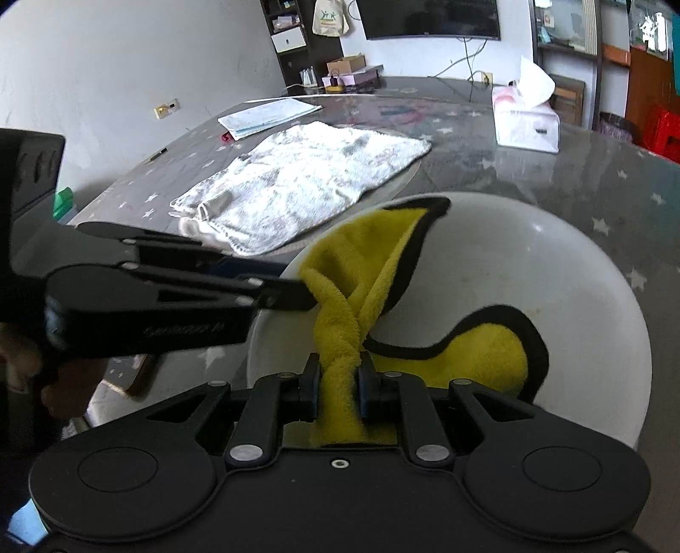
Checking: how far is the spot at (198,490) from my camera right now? roughly 4.2cm
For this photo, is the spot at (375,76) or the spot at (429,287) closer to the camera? the spot at (429,287)
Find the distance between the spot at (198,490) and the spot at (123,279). roughly 9.8cm
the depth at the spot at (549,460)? roughly 4.6cm
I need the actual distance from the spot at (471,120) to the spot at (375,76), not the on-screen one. roughly 225.5cm
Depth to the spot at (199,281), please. roughly 13.2cm
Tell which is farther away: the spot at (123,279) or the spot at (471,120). the spot at (471,120)
